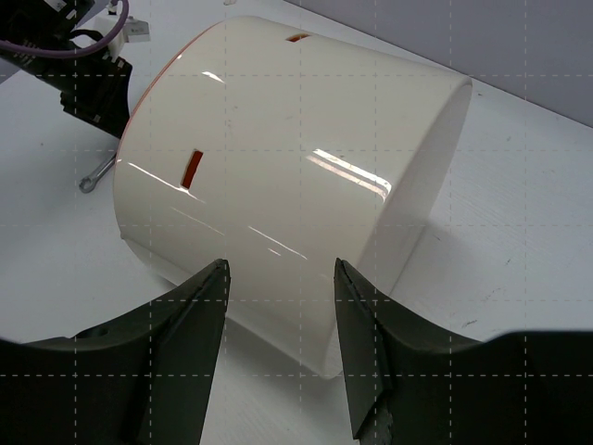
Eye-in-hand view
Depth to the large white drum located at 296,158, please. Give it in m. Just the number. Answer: 0.188
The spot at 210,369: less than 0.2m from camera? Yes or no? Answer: yes
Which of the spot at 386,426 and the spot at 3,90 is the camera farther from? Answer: spot at 3,90
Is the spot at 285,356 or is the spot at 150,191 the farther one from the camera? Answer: spot at 285,356
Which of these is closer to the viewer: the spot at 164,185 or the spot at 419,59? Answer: spot at 164,185
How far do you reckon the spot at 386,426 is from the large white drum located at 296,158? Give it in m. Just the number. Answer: 0.139
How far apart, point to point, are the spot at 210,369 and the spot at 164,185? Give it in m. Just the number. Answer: 0.128
